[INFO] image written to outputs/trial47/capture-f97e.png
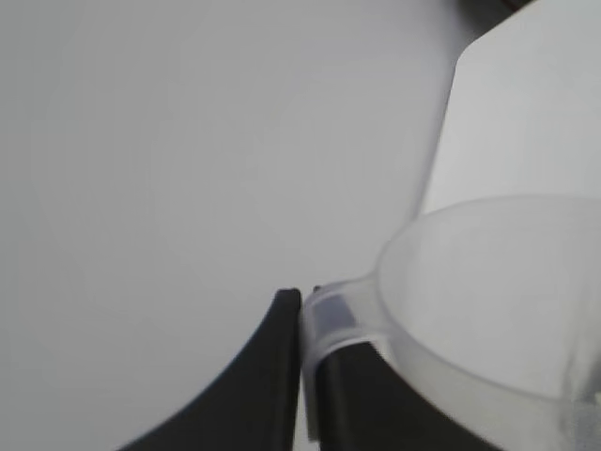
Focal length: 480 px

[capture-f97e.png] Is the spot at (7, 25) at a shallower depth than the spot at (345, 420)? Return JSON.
{"answer": false}
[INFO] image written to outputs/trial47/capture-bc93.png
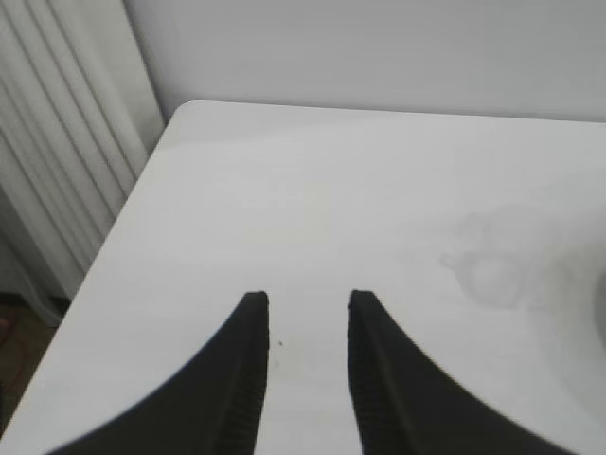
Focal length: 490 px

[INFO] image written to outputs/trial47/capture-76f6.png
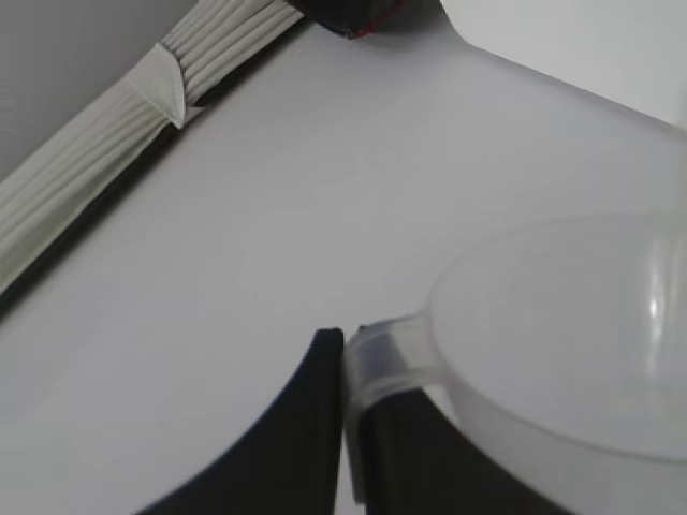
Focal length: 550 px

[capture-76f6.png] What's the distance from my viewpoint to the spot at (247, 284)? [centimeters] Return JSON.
{"answer_cm": 52.5}
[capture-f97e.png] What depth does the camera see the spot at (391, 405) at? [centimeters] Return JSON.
{"answer_cm": 7.3}
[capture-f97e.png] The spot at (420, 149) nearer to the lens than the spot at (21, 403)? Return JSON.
{"answer": false}
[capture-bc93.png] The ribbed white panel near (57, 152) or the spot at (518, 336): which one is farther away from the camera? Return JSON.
{"answer": "ribbed white panel near (57, 152)"}
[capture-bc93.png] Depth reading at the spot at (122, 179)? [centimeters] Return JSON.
{"answer_cm": 62.7}
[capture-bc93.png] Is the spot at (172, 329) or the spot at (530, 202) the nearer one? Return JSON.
{"answer": "spot at (172, 329)"}
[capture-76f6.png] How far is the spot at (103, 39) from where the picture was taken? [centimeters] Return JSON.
{"answer_cm": 75.2}
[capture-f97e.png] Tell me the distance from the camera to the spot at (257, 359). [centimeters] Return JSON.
{"answer_cm": 8.7}
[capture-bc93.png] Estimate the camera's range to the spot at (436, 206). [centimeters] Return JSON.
{"answer_cm": 55.0}
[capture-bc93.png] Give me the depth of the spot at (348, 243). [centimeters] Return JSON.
{"answer_cm": 52.2}
